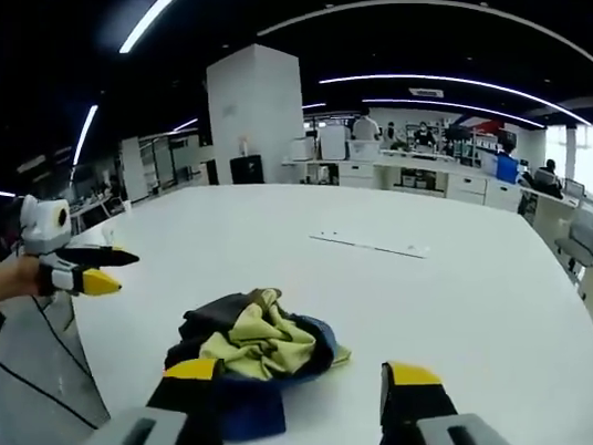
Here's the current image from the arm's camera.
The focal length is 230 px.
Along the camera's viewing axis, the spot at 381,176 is 2.50 m out.
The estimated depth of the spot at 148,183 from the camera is 5.41 m.
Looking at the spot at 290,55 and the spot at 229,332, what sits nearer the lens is the spot at 229,332.
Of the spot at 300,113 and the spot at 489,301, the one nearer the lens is the spot at 489,301.
